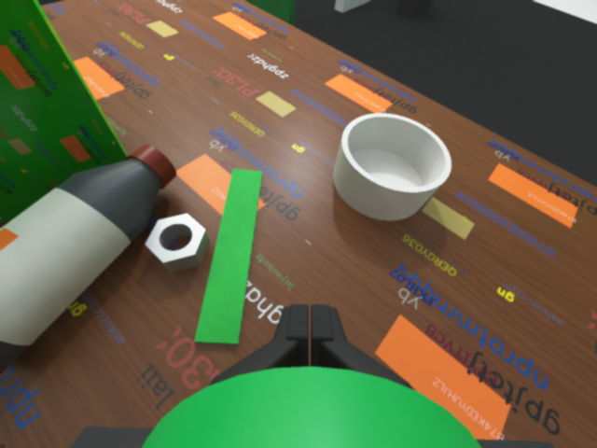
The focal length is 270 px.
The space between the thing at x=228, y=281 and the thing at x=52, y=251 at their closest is 38 millimeters.
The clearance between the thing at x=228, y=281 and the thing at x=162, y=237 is 6 millimeters.
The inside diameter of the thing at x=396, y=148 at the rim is 77 millimeters.
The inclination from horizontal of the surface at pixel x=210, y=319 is 0°.
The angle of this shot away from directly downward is 32°.
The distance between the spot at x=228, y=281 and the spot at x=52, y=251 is 90 millimeters.
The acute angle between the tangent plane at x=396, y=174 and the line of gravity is 90°.
